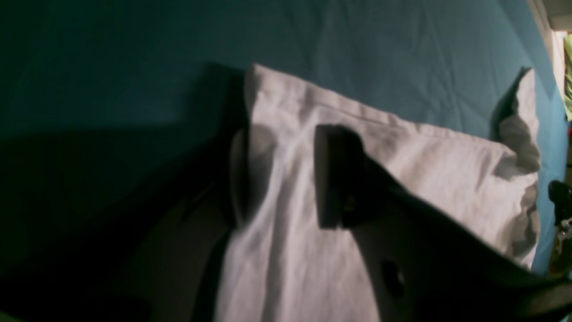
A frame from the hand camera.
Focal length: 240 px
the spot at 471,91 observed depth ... 0.251 metres.
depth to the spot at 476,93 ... 0.260 metres.
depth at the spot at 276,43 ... 0.122 metres.
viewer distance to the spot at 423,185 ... 0.212 metres.
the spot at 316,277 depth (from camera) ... 0.152 metres.
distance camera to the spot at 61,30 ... 0.079 metres.
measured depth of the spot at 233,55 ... 0.111 metres.
